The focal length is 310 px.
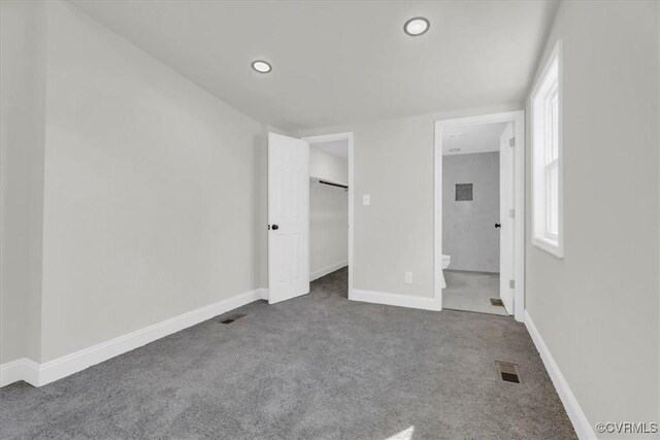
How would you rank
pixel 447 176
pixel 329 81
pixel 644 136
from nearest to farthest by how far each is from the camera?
pixel 644 136 → pixel 329 81 → pixel 447 176

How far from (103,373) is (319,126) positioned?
124 inches

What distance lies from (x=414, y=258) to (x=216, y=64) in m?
2.68

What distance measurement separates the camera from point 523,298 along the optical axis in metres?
2.98

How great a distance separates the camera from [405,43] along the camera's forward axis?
2213mm

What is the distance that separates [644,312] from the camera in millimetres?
899

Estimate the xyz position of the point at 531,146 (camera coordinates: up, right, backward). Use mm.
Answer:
(618, 1702, -2600)

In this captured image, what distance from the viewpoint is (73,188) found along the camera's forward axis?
6.48 feet

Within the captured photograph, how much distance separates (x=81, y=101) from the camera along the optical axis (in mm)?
2018

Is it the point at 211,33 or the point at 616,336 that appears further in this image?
the point at 211,33

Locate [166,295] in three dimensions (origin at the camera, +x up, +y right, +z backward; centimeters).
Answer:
(-64, -138, -260)

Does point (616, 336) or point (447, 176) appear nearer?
point (616, 336)

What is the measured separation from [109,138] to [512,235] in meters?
3.61

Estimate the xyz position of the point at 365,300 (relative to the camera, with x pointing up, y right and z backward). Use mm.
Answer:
(-945, 418, -3617)

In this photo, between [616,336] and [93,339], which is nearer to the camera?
[616,336]

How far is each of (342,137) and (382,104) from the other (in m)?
0.76

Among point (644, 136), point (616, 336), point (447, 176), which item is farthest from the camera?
point (447, 176)

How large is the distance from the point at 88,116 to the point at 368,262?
2.86 metres

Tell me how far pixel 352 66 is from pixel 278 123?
1.49 meters

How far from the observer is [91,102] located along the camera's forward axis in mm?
2070

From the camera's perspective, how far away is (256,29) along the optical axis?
2131 millimetres

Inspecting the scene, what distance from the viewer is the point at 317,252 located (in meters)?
5.05

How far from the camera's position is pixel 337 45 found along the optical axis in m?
2.26
